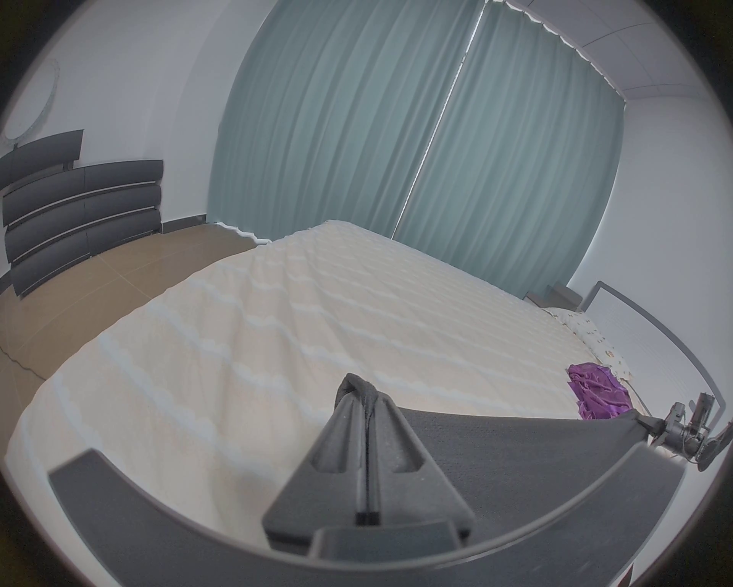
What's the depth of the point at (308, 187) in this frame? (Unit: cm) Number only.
134.7
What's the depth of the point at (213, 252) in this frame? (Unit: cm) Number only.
114.0
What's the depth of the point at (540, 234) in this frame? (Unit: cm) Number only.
124.1
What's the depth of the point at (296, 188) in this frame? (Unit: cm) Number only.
135.9
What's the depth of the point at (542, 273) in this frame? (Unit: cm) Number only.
139.4
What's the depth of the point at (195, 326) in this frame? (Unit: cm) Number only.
18.9
